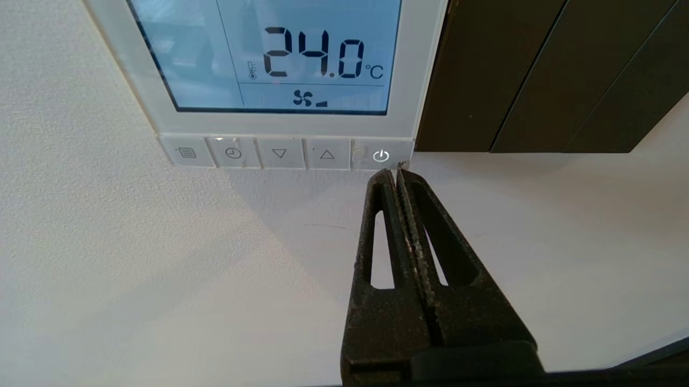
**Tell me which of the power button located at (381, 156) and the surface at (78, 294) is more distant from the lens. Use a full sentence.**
Measured from the camera, the farther of the power button located at (381, 156) and the surface at (78, 294) is the surface at (78, 294).

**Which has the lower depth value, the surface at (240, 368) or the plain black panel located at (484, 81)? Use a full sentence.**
When the surface at (240, 368) and the plain black panel located at (484, 81) are compared by distance to the camera, the closer is the plain black panel located at (484, 81).

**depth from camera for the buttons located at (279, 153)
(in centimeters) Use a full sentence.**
The camera is separated from the buttons located at (279, 153) by 11.3 cm.

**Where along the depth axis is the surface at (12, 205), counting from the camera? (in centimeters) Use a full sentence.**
As far as I can tell, the surface at (12, 205) is 15.9 cm from the camera.

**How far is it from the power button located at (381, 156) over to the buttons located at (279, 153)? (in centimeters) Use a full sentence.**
Taking depth into account, the power button located at (381, 156) and the buttons located at (279, 153) are 3.3 cm apart.

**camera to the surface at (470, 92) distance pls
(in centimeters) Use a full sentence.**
The surface at (470, 92) appears at a camera distance of 10.4 cm.

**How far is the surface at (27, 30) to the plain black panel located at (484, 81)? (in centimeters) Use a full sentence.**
Taking depth into account, the surface at (27, 30) and the plain black panel located at (484, 81) are 13.5 cm apart.

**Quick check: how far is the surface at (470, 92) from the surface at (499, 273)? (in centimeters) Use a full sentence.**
Going straight from the surface at (470, 92) to the surface at (499, 273) covers 15.5 cm.

